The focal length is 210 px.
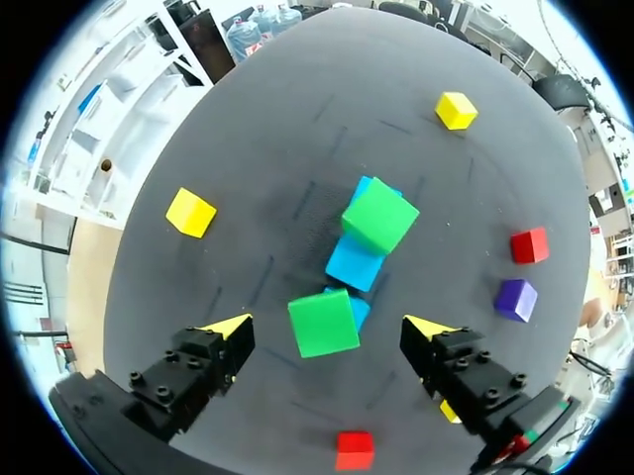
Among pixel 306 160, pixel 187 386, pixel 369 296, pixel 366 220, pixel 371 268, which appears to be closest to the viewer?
pixel 187 386

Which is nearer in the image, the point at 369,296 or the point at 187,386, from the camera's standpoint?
the point at 187,386

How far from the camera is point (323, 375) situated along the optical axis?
0.471ft

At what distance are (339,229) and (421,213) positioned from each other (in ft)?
0.231

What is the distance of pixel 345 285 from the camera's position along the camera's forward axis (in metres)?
0.154

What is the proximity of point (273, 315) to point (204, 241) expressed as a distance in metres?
0.091

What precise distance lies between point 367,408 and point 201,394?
0.149 metres

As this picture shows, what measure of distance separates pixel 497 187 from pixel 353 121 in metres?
0.167

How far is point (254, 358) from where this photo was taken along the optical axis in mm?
149

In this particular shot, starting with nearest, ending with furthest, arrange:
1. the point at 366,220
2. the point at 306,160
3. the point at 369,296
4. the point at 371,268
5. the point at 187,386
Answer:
the point at 187,386, the point at 366,220, the point at 371,268, the point at 369,296, the point at 306,160

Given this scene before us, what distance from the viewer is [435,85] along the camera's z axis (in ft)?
0.604

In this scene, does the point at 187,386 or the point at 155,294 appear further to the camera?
the point at 155,294

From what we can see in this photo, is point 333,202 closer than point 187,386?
No

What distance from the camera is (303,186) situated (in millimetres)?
169

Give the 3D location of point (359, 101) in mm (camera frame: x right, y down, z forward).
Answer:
(34, -148, 182)

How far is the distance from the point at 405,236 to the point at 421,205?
3.1 cm

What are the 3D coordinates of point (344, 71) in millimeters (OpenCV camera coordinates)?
(22, -209, 192)

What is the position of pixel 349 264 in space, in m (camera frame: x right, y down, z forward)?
(0.014, 0.014, 0.128)

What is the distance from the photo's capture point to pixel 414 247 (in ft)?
0.511

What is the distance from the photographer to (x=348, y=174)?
16.9 cm

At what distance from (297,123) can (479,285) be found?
0.754ft

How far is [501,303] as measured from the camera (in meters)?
0.135

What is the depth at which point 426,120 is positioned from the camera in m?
0.175
